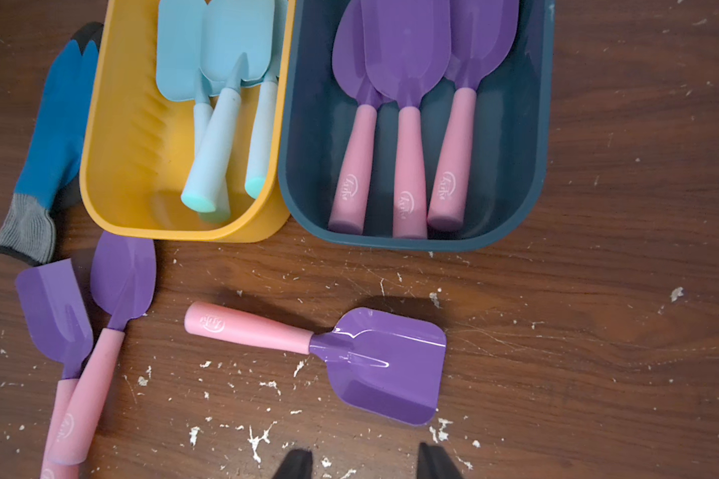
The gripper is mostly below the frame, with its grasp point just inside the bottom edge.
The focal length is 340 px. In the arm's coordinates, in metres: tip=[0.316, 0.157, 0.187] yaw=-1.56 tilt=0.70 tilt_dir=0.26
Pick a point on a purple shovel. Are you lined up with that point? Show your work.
Purple shovel: at (381, 370)
Where the gripper would land if lowered vertically: (399, 400)
Gap right in the image ≈ -0.012 m
Gap up in the image ≈ 0.019 m
Image right, in the arm's axes = (cos(yaw), sin(yaw)) = (cos(-1.56), sin(-1.56)) = (0.011, -1.000)
Image up, in the arm's axes = (-sin(yaw), cos(yaw)) = (1.000, 0.011)
Move = gap right * image right + gap up * image up = -0.012 * (0.011, -1.000) + 0.019 * (1.000, 0.011) = (0.019, 0.012) m
New position = tip + move = (0.316, 0.157) + (0.019, 0.012) = (0.335, 0.169) m
Length of the move = sqrt(0.019^2 + 0.012^2) = 0.022 m
Lined up (within 0.02 m)? 0.022 >= 0.02, so no
